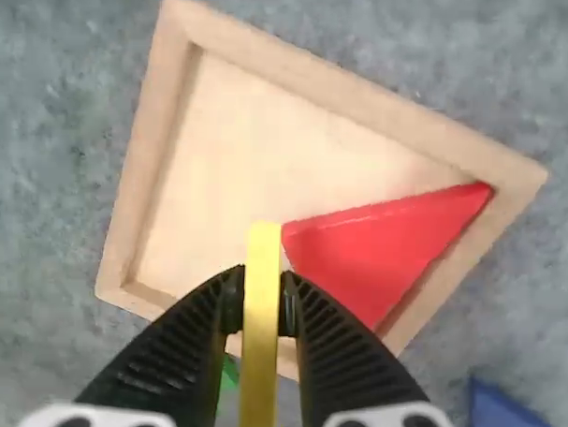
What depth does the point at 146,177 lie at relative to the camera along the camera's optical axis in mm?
149

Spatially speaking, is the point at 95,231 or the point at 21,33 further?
the point at 95,231

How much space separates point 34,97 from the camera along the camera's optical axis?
148mm

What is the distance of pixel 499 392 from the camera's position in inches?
7.21

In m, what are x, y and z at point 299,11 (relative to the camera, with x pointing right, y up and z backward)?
(0.005, 0.059, -0.125)

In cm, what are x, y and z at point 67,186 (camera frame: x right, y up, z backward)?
(-8.3, 1.0, -16.4)

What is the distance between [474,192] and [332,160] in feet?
0.16

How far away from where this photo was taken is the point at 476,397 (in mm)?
179

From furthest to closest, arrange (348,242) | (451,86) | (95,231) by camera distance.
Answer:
(95,231)
(348,242)
(451,86)

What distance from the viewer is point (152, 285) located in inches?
7.10

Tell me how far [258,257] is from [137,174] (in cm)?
5.8

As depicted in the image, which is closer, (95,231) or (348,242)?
(348,242)

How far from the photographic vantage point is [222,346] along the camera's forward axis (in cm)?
10.8

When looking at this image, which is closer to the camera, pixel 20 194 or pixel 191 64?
pixel 191 64

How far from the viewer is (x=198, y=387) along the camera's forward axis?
8.4cm

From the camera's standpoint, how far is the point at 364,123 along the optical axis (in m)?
0.14

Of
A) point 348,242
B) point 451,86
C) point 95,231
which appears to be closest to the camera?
point 451,86

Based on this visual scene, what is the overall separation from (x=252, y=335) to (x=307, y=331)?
0.02m

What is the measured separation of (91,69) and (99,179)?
40mm

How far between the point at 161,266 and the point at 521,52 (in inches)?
5.81

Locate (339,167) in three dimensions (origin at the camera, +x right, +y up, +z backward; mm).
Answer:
(19, 16, -145)

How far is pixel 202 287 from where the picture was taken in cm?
11.6

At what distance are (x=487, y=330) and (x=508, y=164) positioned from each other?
73 millimetres
